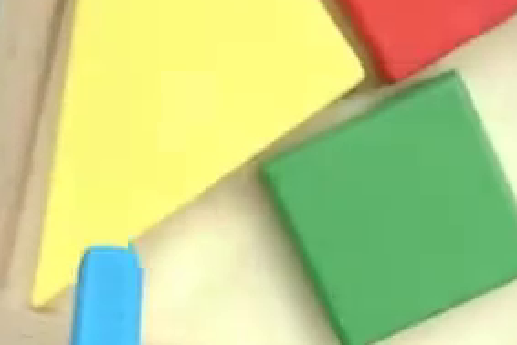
1. What's the camera depth reading for the green square?
135 mm
2. What's the grasp width for the green square?
34 mm
3. Estimate the true distance between the yellow triangle at (174, 50) and the green square at (400, 209).
45 mm
